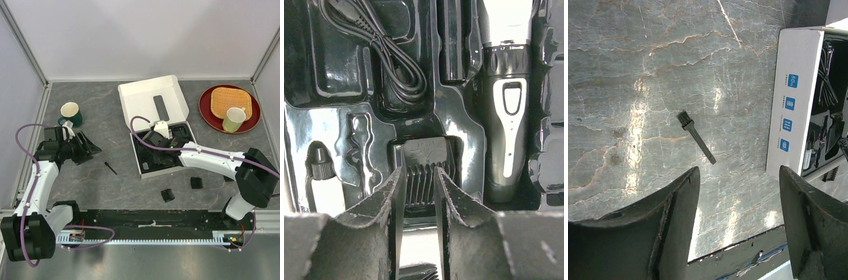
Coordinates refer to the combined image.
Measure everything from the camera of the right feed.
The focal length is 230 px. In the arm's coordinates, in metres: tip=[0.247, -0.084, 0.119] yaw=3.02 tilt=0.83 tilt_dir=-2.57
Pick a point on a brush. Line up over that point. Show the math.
Brush: pixel (696, 137)
Where the gripper would land: (667, 127)
Offset right in the image ~ 0.030 m
Offset up in the image ~ -0.020 m
Image right, in the arm's axes = (cos(yaw), sin(yaw)) = (cos(3.02), sin(3.02)) = (-0.993, 0.121)
Image up, in the arm's axes = (-sin(yaw), cos(yaw)) = (-0.121, -0.993)
Move = offset right * image right + offset up * image up = 0.030 * (-0.993, 0.121) + (-0.020) * (-0.121, -0.993) = (-0.027, 0.023) m
Target = tip + move = (0.247, -0.084) + (-0.027, 0.023) = (0.220, -0.061) m
Distance to move = sqrt((-0.027)**2 + 0.023**2) = 0.035 m
Lined up before moving (within 0.02 m)? 0.035 >= 0.02, so no
